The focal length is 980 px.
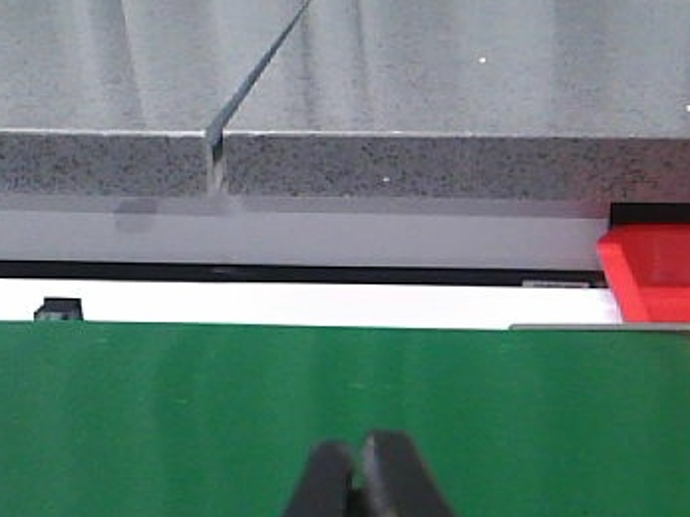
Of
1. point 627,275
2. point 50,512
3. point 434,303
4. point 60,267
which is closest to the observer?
point 50,512

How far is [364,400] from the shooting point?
347 millimetres

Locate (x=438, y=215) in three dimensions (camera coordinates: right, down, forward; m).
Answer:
(0.054, -0.025, 0.562)

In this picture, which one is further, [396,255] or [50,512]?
[396,255]

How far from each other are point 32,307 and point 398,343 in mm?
268

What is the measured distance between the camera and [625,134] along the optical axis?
0.523 metres

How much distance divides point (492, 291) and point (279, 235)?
12.9 centimetres

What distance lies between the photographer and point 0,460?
12.63 inches

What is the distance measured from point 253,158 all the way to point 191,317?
0.314ft

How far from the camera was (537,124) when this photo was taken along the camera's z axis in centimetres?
54.3

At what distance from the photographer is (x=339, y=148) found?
53.7 cm

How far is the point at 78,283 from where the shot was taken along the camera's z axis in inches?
23.21

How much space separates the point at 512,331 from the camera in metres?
0.387

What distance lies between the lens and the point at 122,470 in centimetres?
31.5

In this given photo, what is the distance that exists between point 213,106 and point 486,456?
33.4 centimetres

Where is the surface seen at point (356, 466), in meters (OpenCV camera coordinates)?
(0.001, 0.023, 0.107)

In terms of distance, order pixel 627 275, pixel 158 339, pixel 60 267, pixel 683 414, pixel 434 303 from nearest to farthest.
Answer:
pixel 683 414
pixel 158 339
pixel 627 275
pixel 434 303
pixel 60 267

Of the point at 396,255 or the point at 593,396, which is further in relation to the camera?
the point at 396,255

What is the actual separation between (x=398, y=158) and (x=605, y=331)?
0.614 feet

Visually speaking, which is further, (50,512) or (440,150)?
(440,150)

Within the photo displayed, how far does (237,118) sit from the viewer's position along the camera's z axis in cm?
56.4

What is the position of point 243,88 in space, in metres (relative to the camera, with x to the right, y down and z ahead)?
(-0.065, -0.109, 0.626)

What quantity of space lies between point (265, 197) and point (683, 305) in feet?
0.792
